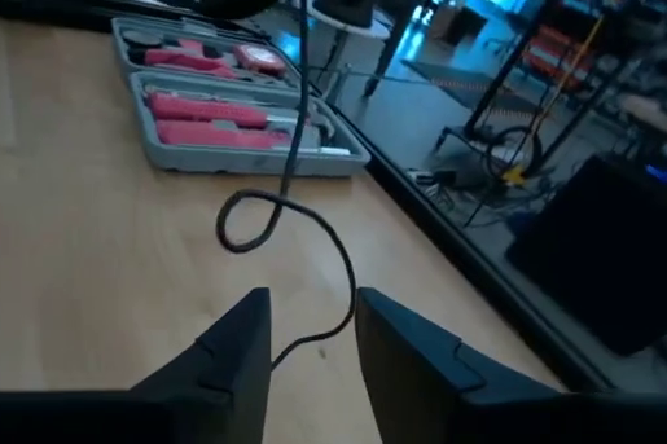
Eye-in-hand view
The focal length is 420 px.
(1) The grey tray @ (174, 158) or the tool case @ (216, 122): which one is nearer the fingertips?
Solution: the grey tray
